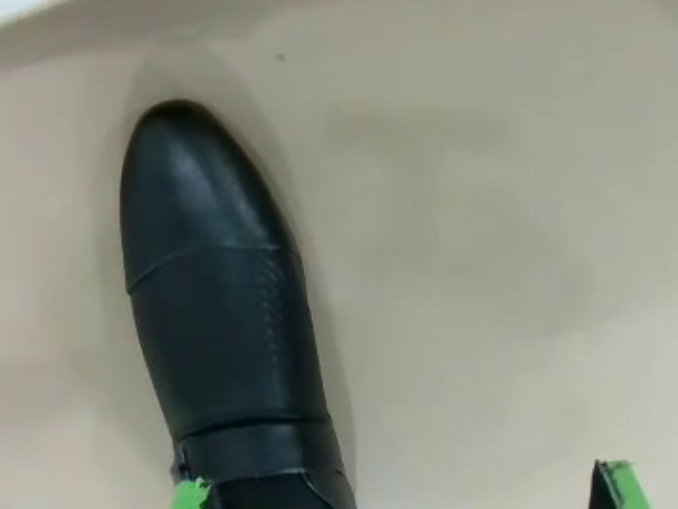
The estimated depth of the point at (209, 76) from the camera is 30.8 cm.
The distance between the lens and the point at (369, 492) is 39.2 cm.
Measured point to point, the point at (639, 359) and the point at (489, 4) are 21.4 cm apart.
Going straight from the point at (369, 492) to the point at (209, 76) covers 25.1 cm.
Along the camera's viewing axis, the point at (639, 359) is 36.5 cm out.
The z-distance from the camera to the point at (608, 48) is 30.5 cm.
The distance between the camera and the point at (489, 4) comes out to 29.8 cm.
